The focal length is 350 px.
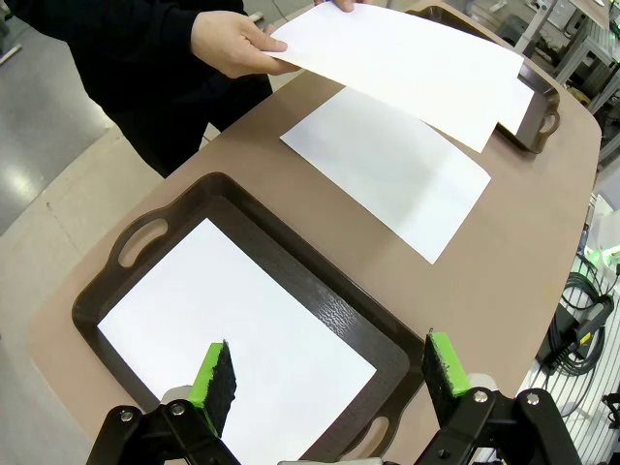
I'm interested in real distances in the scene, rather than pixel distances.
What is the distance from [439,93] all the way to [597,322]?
0.67 metres

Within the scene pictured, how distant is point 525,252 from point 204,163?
0.53 m

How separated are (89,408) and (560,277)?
0.75 meters

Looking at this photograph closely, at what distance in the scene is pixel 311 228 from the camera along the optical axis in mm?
478

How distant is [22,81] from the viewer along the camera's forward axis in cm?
158.9

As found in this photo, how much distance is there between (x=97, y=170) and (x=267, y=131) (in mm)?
1295

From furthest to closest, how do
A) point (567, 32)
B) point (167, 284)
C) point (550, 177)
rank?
point (567, 32) → point (550, 177) → point (167, 284)

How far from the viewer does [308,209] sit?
1.599 feet

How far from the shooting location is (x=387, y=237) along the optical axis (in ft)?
1.59

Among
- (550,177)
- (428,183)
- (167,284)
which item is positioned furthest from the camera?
(550,177)

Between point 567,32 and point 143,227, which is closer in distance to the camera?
point 143,227

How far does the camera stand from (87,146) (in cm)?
145.7

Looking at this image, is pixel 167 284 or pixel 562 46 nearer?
pixel 167 284

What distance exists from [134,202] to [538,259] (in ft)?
4.78

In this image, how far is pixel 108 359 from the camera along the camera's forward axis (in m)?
0.37

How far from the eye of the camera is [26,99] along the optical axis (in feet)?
5.05

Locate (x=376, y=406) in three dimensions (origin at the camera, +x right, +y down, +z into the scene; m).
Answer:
(0.086, 0.212, 0.395)

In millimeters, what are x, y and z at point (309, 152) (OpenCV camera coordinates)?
(3, -126, 522)

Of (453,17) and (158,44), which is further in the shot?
(453,17)

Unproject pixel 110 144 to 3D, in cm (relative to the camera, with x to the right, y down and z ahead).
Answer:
(-95.5, -44.2, 147.9)

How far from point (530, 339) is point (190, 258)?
0.51 metres

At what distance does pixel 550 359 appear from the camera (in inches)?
22.34

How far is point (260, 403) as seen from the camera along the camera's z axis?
0.38 metres
